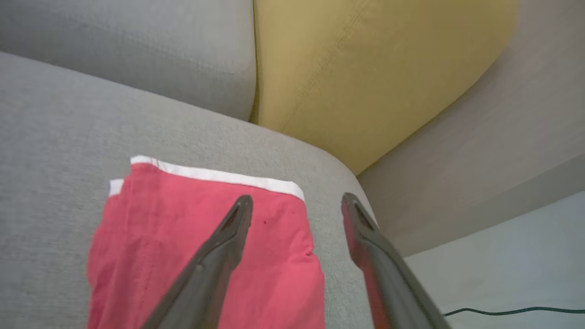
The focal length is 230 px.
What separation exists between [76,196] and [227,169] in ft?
0.402

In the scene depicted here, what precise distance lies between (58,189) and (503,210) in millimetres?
690

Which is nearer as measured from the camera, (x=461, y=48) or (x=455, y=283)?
(x=461, y=48)

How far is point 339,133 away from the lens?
44.7cm

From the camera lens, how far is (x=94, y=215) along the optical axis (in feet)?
0.504

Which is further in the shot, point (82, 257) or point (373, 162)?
point (373, 162)

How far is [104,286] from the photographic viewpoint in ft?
0.358

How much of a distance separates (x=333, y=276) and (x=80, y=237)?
21.2 centimetres

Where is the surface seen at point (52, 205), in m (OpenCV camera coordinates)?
(-0.161, 0.015, 0.144)

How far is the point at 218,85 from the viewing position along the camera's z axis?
15.83 inches

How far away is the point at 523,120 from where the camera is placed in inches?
13.88

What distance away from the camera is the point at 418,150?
0.500 metres

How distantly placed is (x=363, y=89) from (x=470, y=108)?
235 mm

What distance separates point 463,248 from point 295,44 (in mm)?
678

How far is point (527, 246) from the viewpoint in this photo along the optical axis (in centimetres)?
50.4

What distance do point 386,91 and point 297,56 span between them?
6.37 inches

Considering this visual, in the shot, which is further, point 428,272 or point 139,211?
point 428,272

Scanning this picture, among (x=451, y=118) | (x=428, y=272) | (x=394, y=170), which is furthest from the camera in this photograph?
(x=428, y=272)

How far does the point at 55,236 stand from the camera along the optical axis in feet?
0.446

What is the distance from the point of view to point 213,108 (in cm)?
41.7

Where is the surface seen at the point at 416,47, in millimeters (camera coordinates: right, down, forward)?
(178, -196, 319)

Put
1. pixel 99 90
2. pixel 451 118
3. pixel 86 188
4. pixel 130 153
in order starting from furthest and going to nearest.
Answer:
pixel 451 118, pixel 99 90, pixel 130 153, pixel 86 188

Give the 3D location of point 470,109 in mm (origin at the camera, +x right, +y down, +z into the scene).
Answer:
(342, -141, 424)
